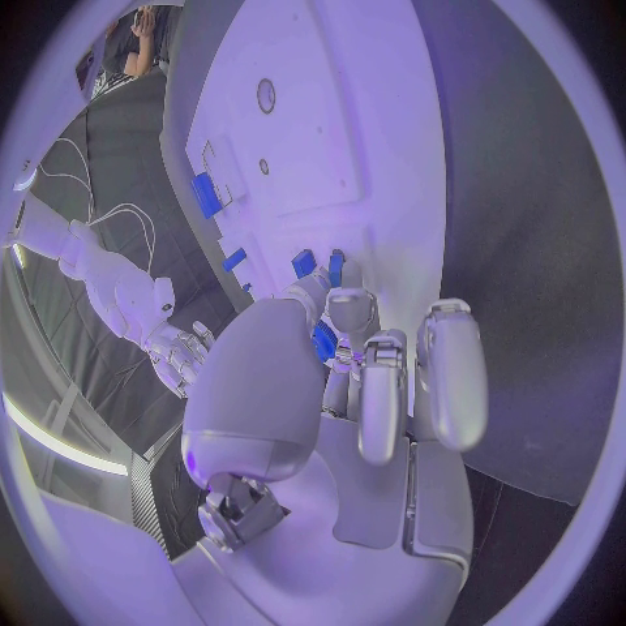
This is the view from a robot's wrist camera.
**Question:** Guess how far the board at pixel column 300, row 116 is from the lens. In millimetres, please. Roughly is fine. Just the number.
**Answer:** 94

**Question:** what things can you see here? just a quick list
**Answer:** robot hands, blue pieces, a pale board, cables, part of a person

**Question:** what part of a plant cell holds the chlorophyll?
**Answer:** the chloroplasts

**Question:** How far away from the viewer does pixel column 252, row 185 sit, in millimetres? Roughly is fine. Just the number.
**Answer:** 170

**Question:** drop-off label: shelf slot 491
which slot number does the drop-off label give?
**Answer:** slot 491

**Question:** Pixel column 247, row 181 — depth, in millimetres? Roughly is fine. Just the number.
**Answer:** 173

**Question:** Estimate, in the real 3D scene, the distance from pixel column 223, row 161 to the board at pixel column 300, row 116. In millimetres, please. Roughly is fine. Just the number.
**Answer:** 120

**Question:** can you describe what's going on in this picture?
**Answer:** a robot hand is reaching over a pale surface that has several small blue pieces on it. another robot arm and hand is off to the left, with some thin cables near it. part of a person shows in the top left corner, and the whole view has a purple tint.

